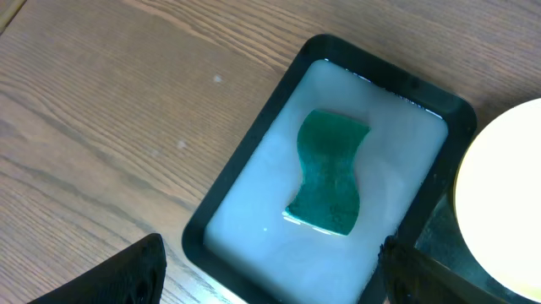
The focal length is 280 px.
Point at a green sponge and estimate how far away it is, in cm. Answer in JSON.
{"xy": [324, 206], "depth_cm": 26.2}
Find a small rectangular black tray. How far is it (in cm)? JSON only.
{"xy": [325, 46], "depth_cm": 29.7}
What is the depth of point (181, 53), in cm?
34.7
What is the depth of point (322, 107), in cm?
31.0
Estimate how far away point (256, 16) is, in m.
0.347
